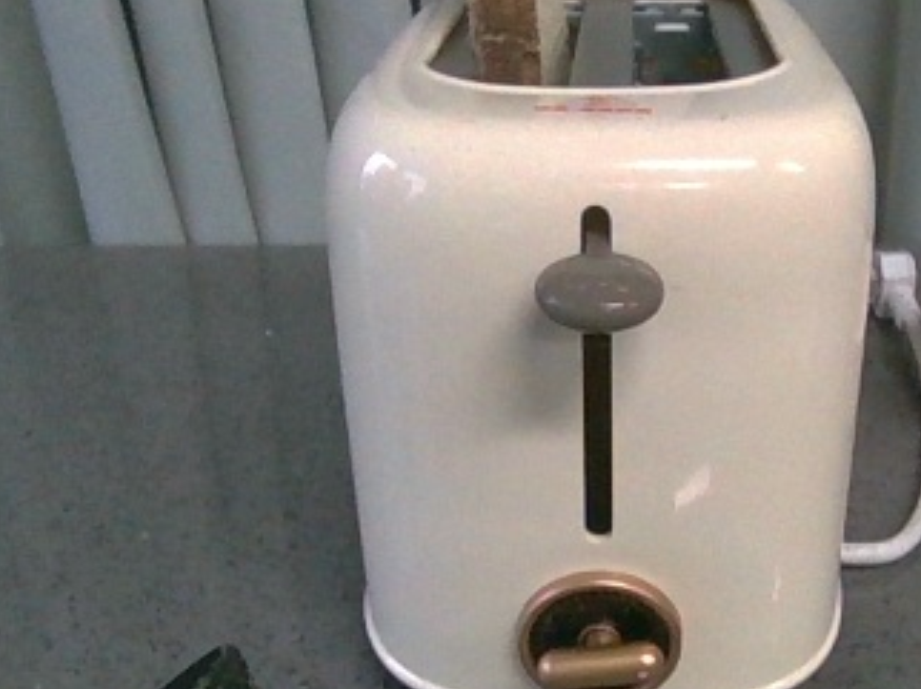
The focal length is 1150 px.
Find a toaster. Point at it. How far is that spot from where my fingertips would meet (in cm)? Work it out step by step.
Where the fingertips would meet: pixel (711, 662), depth ≈ 10.2 cm
Toaster: pixel (602, 275), depth ≈ 21.0 cm
Ahead = object depth − fingertip depth = 21.0 − 10.2 = 10.8 cm
Right of the fingertips ≈ -1.1 cm
Down from the fingertips ≈ -4.8 cm
Straight-line distance = √(ahead² + right² + down²) = √(10.8² + (-1.1)² + (-4.8)²) = 11.9 cm
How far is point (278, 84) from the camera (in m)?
0.56
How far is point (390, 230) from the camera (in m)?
0.23
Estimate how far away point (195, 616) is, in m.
0.34
